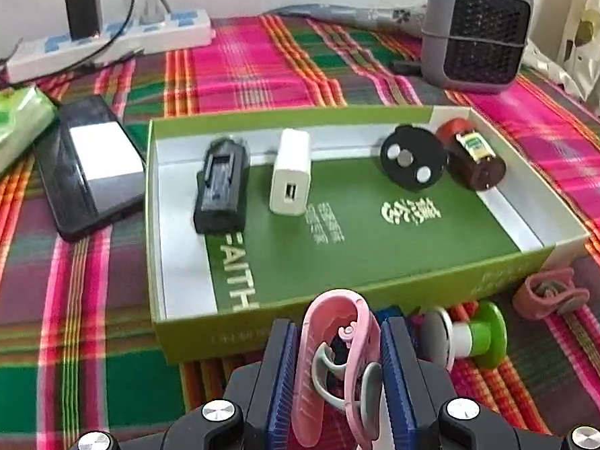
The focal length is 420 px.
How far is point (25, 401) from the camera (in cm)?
14.3
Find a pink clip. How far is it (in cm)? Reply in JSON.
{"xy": [341, 311], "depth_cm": 12.7}
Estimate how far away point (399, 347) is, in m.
0.10
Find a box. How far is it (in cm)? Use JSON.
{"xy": [449, 243], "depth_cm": 24.6}
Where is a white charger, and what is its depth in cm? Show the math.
Location: (288, 195)
Opposite edges: (286, 214), (298, 130)
Span in pixels = √((298 − 286)² + (214 − 130)²) = 85 px
Real span ≈ 5.1 cm
Distance = focal length × real span ÷ span in pixels = 420 × 5.1 ÷ 85 = 25.2 cm
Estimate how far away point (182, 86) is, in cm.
34.9
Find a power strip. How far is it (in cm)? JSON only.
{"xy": [46, 56], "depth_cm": 35.7}
